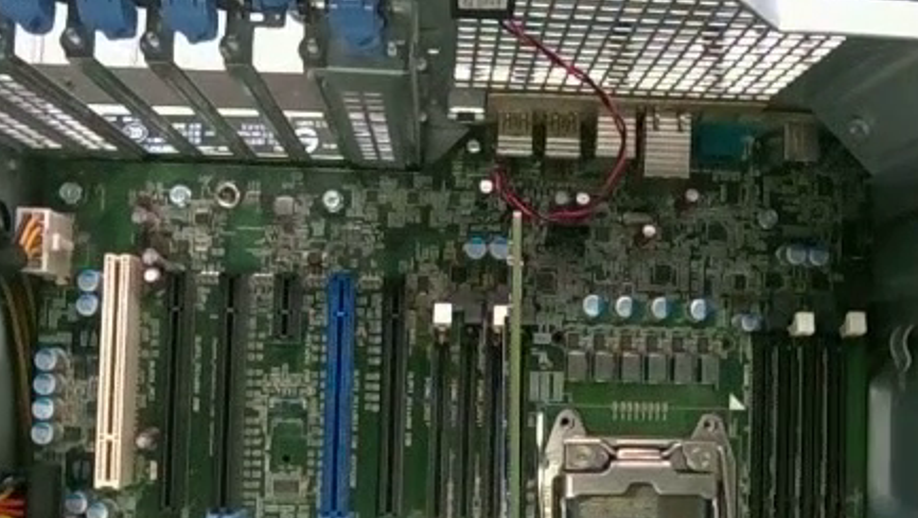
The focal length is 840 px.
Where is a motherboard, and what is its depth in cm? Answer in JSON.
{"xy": [357, 410], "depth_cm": 32.0}
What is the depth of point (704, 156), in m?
0.327
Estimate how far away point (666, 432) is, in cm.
32.4
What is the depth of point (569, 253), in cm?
32.6
